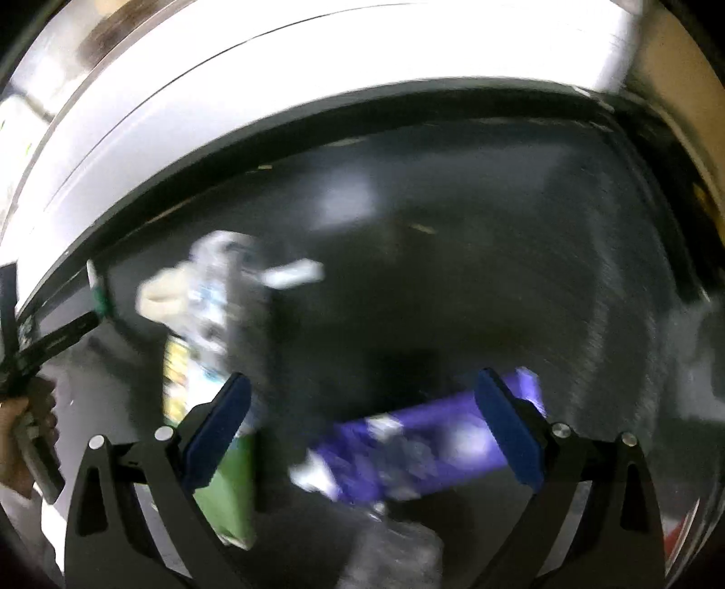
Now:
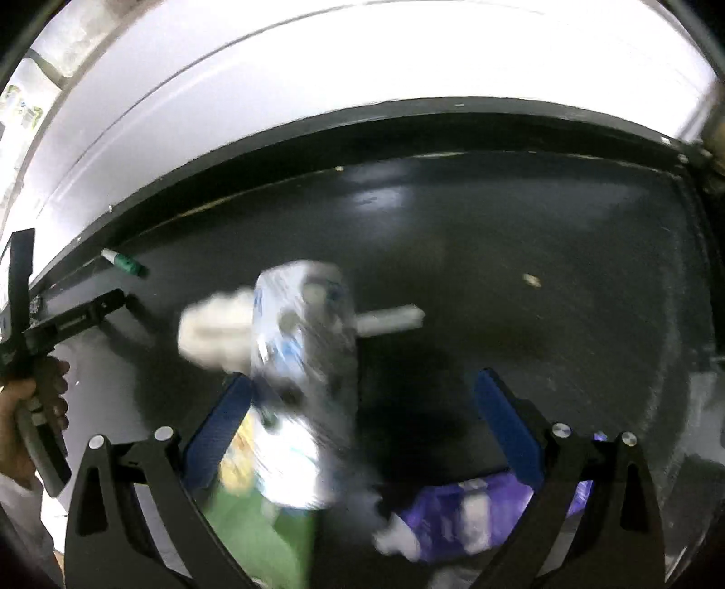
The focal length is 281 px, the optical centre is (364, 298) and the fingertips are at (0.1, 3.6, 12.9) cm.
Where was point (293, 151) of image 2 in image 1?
[233, 154]
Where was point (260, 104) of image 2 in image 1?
[207, 120]
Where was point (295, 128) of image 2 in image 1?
[237, 134]
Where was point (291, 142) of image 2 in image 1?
[232, 147]
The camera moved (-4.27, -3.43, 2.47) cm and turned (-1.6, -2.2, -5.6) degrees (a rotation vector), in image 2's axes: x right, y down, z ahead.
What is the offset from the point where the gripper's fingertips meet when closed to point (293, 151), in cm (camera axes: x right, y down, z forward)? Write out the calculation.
In image 1: (233, 154)
Lens distortion: too large to triangulate
Depth ≈ 19.3 cm
Right of the camera ≈ -5.5 cm
Down from the camera ≈ -11.5 cm
Offset = (right, down, depth) - fingertips = (-5.5, -11.5, 19.3) - (0.1, 3.6, 12.9) = (-5.6, -15.1, 6.4) cm
Between the fingers? no
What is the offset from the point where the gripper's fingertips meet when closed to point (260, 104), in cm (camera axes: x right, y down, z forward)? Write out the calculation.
In image 1: (207, 120)
Lens distortion: too large to triangulate
Depth ≈ 16.7 cm
Right of the camera ≈ -8.0 cm
Down from the camera ≈ -14.9 cm
Offset = (right, down, depth) - fingertips = (-8.0, -14.9, 16.7) - (0.1, 3.6, 12.9) = (-8.1, -18.5, 3.8) cm
Between the fingers? no
